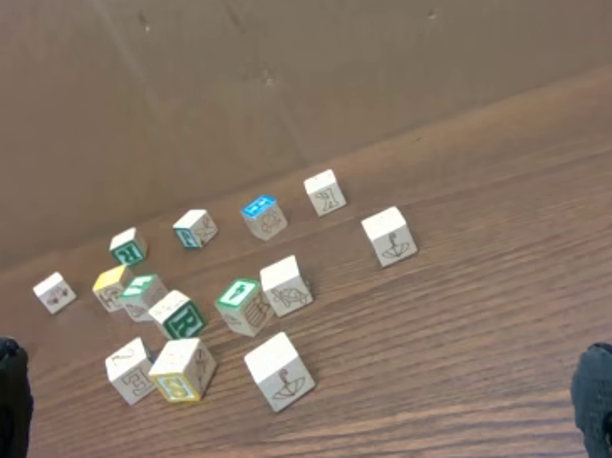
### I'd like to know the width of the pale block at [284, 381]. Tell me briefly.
The pale block at [284, 381] has a width of 2.9 cm.

